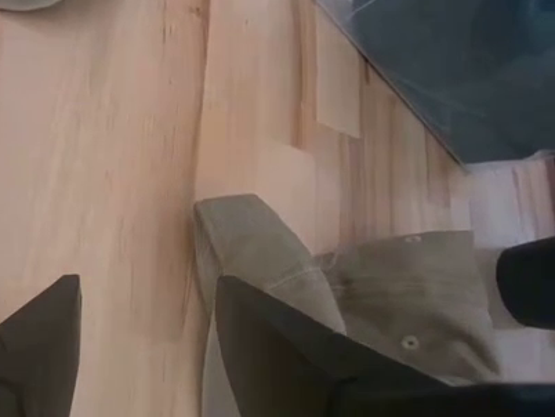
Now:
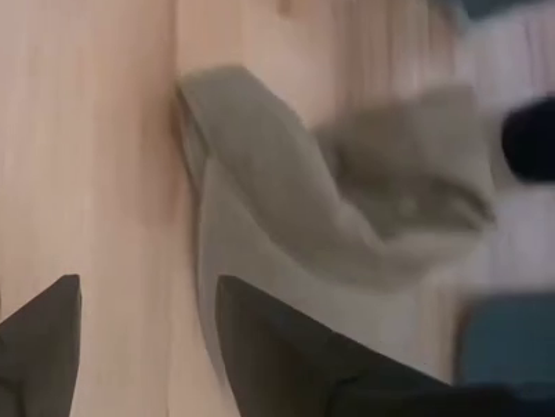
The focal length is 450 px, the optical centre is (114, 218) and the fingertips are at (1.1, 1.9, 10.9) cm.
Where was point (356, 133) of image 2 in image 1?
[359, 262]
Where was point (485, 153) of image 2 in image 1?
[482, 294]
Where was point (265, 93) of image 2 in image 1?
[274, 217]
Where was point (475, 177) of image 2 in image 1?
[473, 319]
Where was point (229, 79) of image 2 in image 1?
[241, 201]
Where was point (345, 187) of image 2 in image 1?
[349, 315]
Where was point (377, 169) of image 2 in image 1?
[380, 301]
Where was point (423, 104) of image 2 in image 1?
[423, 241]
